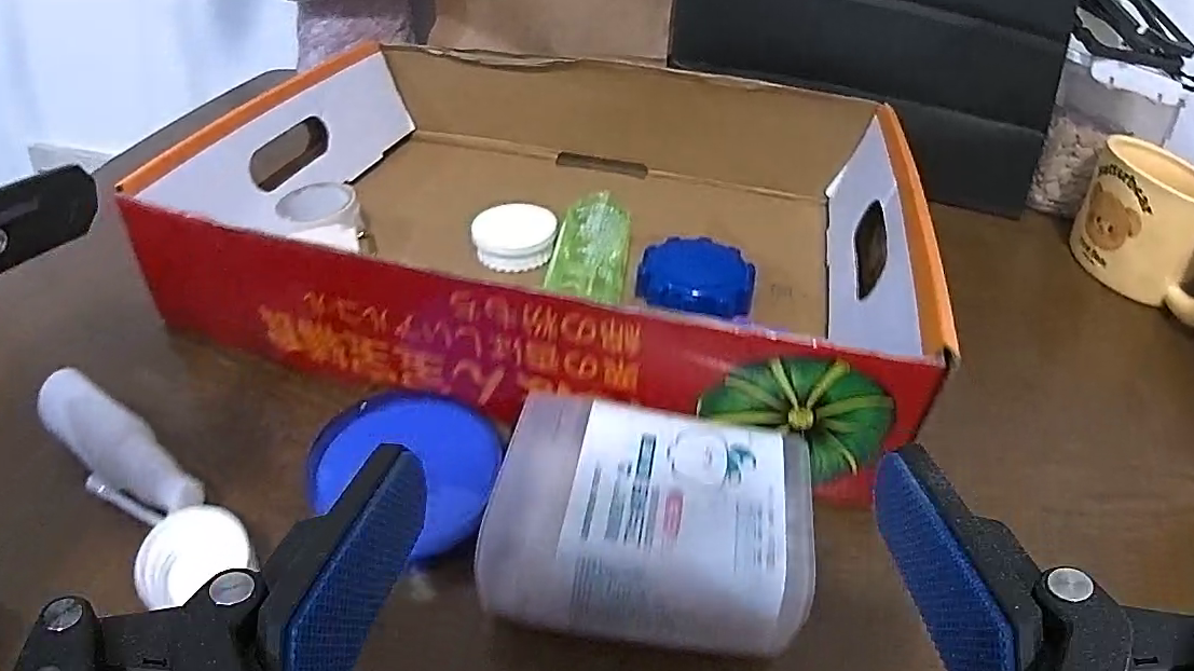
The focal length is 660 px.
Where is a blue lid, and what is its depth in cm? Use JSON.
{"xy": [682, 273], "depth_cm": 28.7}
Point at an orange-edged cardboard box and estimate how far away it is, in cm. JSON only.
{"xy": [843, 352], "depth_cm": 17.2}
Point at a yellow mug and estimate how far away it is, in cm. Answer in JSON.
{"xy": [1149, 220], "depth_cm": 30.6}
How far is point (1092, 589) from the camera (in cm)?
6.5
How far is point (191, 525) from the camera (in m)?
0.156
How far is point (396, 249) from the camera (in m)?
0.316
